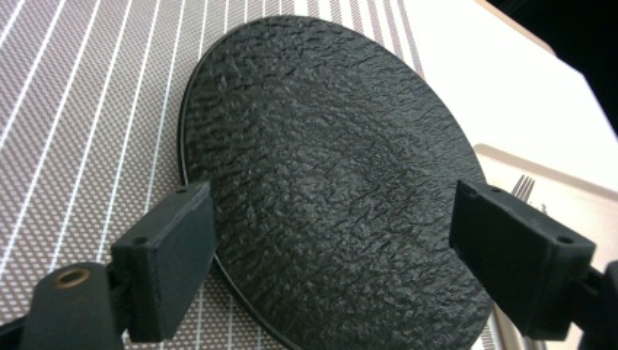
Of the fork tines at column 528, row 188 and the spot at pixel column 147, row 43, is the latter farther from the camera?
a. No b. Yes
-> a. No
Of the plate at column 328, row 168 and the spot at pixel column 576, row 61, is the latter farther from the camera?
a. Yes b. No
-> a. Yes
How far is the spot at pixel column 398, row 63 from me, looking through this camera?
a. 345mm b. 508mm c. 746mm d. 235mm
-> d. 235mm
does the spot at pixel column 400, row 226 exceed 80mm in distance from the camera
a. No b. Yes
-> b. Yes
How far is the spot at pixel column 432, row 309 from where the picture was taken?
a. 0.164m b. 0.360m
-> a. 0.164m
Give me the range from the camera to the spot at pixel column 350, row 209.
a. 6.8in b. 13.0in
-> a. 6.8in
